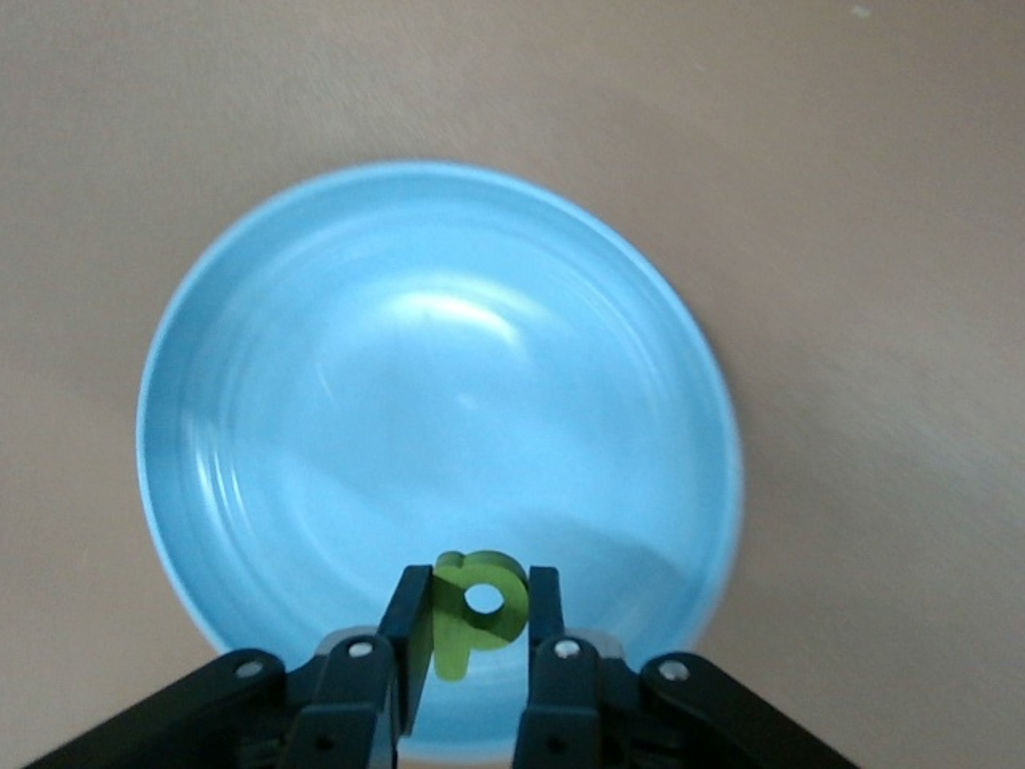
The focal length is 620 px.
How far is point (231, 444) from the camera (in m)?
0.223
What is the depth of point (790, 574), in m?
0.215
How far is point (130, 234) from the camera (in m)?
0.223
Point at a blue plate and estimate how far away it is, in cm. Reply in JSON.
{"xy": [418, 361], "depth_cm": 21.4}
